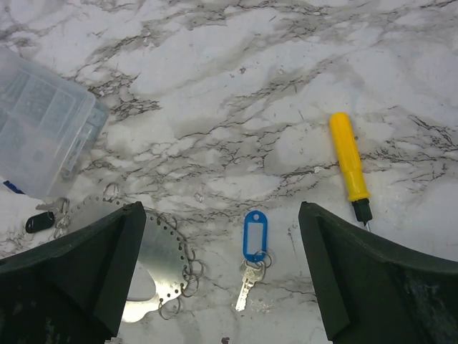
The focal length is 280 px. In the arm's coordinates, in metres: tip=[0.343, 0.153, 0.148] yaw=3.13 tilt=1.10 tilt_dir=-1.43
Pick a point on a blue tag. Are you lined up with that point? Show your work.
Blue tag: pixel (254, 234)
Going straight down, the gripper lands at: (264, 220)
Error right in the image ≈ -0.010 m
Error up in the image ≈ -0.014 m
Image right, in the arm's axes = (cos(yaw), sin(yaw)) = (cos(3.13), sin(3.13)) = (-1.000, 0.012)
Image up, in the arm's axes = (-sin(yaw), cos(yaw)) = (-0.012, -1.000)
Move = error right * image right + error up * image up = -0.010 * (-1.000, 0.012) + (-0.014) * (-0.012, -1.000) = (0.010, 0.014) m
New position = tip + move = (0.343, 0.153) + (0.010, 0.014) = (0.353, 0.167) m
Length of the move = sqrt(0.010^2 + 0.014^2) = 0.017 m
Lined up (within 0.02 m)? 0.017 < 0.02, so yes
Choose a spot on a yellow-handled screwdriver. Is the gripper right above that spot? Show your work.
Yellow-handled screwdriver: pixel (348, 164)
Going straight down, the gripper lands at: (264, 220)
Error right in the image ≈ 0.078 m
Error up in the image ≈ 0.045 m
Image right, in the arm's axes = (cos(yaw), sin(yaw)) = (cos(3.13), sin(3.13)) = (-1.000, 0.012)
Image up, in the arm's axes = (-sin(yaw), cos(yaw)) = (-0.012, -1.000)
Move = error right * image right + error up * image up = 0.078 * (-1.000, 0.012) + 0.045 * (-0.012, -1.000) = (-0.079, -0.044) m
New position = tip + move = (0.343, 0.153) + (-0.079, -0.044) = (0.264, 0.109) m
Length of the move = sqrt((-0.079)^2 + (-0.044)^2) = 0.090 m
Lined up (within 0.02 m)? 0.090 >= 0.02, so no
